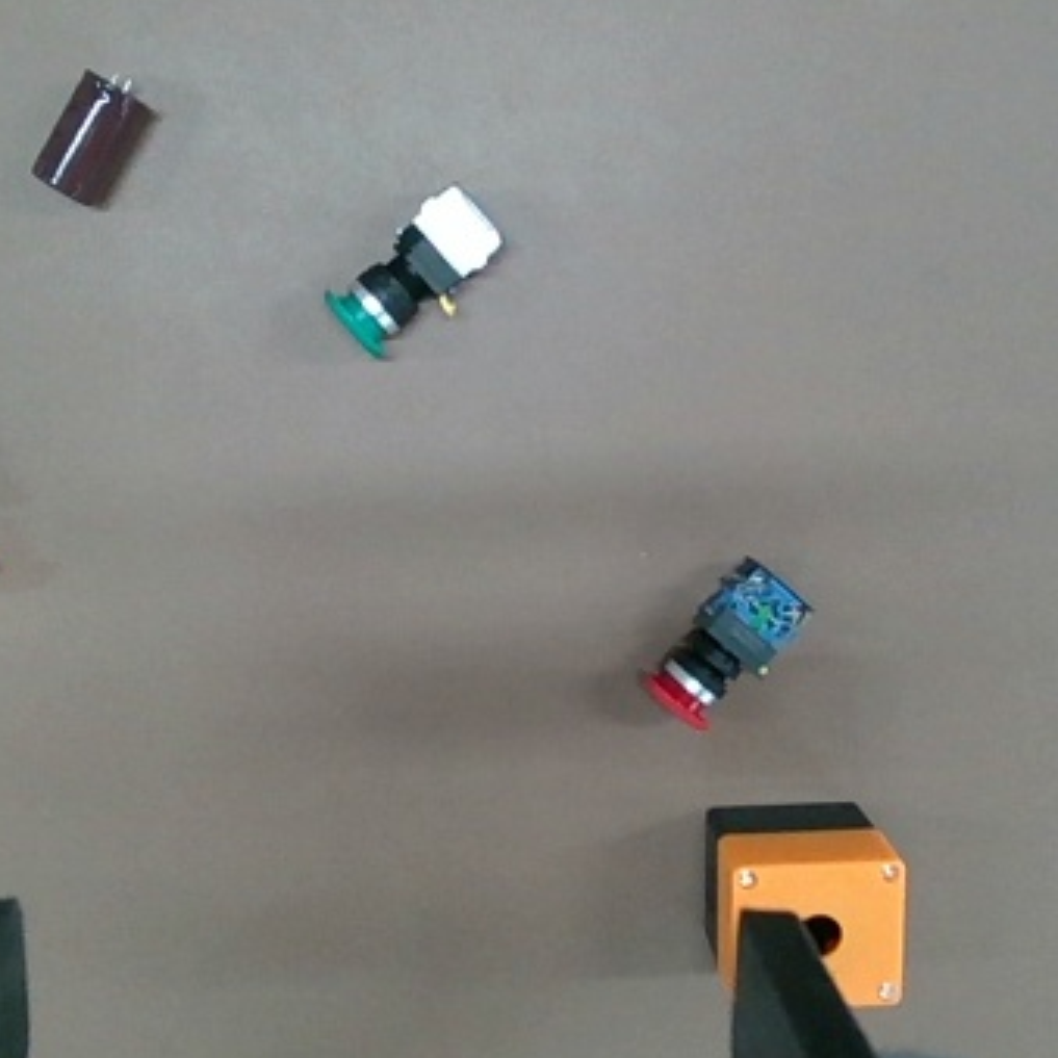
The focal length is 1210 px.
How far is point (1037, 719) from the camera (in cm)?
58.3
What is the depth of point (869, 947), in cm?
53.7
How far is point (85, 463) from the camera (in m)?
0.563
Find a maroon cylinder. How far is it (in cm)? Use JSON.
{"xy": [92, 145], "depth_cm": 51.4}
